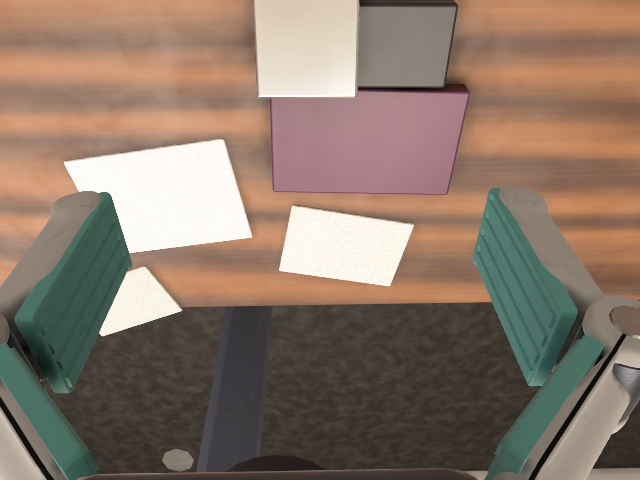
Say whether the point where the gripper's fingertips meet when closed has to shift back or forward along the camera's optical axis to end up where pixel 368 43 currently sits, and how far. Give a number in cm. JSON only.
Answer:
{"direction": "forward", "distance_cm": 16.3}

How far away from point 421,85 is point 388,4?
0.176 feet

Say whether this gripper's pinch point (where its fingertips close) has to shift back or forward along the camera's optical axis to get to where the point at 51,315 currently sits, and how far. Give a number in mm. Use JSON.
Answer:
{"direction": "back", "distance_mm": 37}

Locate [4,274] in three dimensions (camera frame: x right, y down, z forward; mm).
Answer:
(-273, 30, 433)

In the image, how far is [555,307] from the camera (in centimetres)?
9.7

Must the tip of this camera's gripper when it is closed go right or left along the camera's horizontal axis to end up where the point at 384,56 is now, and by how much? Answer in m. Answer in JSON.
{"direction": "right", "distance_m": 0.044}

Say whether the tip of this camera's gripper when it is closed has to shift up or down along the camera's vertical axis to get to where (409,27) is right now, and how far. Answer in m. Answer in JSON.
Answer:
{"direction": "up", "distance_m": 0.121}

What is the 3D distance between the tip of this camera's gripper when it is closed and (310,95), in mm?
181

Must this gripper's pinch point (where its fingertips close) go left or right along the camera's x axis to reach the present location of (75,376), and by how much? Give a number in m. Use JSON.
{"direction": "left", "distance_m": 0.048}

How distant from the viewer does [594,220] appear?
0.41m

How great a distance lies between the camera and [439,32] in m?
0.30

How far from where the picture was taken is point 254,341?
0.95 metres

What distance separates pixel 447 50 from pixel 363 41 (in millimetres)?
51

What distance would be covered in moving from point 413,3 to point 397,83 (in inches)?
1.84

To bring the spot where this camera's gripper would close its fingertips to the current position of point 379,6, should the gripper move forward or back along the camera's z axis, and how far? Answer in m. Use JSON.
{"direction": "forward", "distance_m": 0.151}

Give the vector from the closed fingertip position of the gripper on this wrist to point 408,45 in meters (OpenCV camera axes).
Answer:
(0.058, -0.113, 0.164)

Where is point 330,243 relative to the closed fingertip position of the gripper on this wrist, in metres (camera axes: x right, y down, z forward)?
(0.014, 0.007, 0.277)

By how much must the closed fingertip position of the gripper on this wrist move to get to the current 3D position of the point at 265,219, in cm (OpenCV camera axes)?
(-3.9, -1.2, 26.5)

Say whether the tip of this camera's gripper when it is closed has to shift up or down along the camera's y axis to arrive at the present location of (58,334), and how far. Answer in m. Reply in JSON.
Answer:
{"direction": "down", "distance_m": 0.023}

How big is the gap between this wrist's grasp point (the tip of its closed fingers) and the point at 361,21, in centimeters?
20.1
